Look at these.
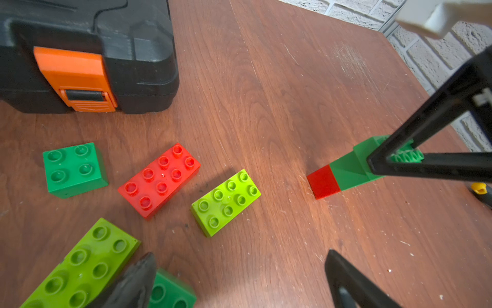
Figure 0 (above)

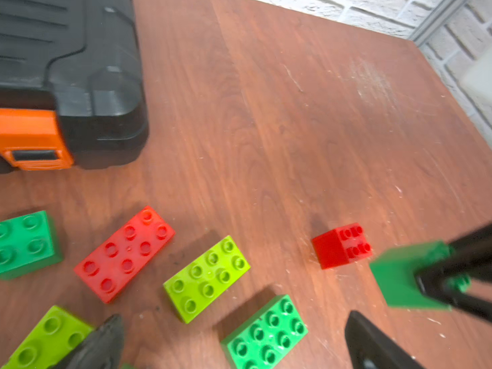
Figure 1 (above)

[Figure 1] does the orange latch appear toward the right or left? left
